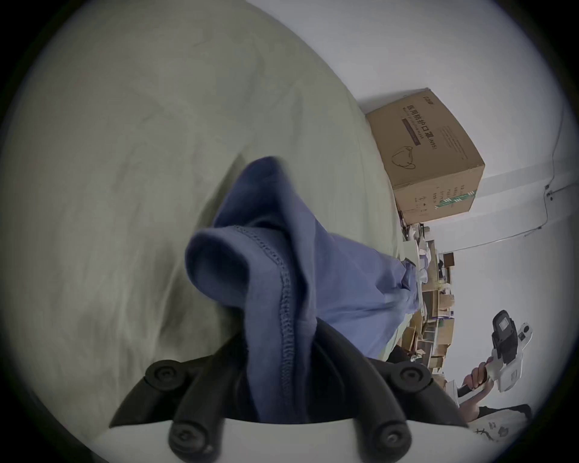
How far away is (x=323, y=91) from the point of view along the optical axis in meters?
0.314

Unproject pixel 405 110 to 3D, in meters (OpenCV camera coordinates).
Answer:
(0.658, -0.695, 0.660)

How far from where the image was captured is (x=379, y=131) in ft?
2.566

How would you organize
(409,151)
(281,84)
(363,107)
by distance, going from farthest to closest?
1. (363,107)
2. (409,151)
3. (281,84)

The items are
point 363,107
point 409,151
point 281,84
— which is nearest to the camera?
point 281,84

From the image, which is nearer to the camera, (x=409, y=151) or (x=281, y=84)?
(x=281, y=84)

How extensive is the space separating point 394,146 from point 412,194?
0.270m

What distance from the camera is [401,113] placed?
0.681m

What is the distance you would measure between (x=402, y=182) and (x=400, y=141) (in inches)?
9.84

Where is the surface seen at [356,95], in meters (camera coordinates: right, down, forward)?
(0.389, -0.797, 0.737)

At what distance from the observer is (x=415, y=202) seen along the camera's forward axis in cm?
70.6

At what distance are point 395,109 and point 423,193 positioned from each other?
1.818 ft

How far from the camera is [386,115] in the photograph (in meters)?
0.759

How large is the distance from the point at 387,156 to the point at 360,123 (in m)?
0.325

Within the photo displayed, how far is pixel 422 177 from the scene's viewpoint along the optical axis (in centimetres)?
57.7

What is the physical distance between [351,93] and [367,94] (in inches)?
3.99

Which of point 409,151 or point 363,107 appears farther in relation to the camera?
point 363,107

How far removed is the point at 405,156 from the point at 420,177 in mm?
144

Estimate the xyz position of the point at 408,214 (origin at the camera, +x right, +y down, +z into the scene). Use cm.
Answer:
(68.9, -10.2, 83.9)

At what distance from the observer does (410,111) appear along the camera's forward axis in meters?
0.635

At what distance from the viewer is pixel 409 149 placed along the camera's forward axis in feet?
2.079

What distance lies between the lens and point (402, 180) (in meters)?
0.649

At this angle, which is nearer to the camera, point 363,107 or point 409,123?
point 409,123
